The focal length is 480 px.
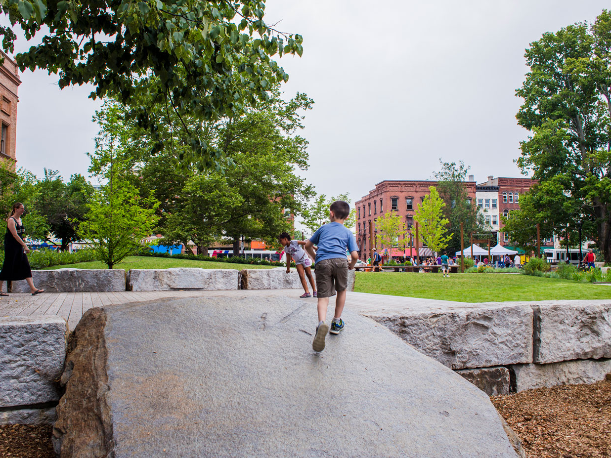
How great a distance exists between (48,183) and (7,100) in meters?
14.1

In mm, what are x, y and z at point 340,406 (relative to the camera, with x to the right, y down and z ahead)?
(230, 1181, 3188)

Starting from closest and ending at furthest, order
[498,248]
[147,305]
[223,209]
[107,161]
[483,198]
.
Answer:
[147,305]
[107,161]
[223,209]
[498,248]
[483,198]

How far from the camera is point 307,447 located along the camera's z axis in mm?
2712

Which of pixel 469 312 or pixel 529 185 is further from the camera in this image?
pixel 529 185

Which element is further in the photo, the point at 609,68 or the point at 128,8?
the point at 609,68

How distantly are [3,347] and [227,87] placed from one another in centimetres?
364

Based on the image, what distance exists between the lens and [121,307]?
182 inches

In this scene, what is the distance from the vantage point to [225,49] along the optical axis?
528 centimetres

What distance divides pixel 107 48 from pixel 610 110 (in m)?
34.3

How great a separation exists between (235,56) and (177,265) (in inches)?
532

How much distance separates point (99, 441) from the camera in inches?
106

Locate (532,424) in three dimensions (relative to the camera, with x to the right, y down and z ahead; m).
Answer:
(2.14, 1.85, 4.61)

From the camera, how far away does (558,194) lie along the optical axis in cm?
3176

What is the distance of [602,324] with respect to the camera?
591 centimetres

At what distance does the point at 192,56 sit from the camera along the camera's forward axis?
4630 millimetres

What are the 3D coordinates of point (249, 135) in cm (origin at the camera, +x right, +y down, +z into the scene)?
(-332, -558, 2823)

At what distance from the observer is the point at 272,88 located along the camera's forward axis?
274 inches

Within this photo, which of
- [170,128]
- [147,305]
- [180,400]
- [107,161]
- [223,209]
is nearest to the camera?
[180,400]

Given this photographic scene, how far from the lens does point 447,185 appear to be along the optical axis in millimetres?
65020

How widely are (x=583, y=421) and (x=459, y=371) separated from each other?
1173 mm

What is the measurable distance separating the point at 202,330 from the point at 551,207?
111ft

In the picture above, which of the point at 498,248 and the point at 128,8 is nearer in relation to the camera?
the point at 128,8
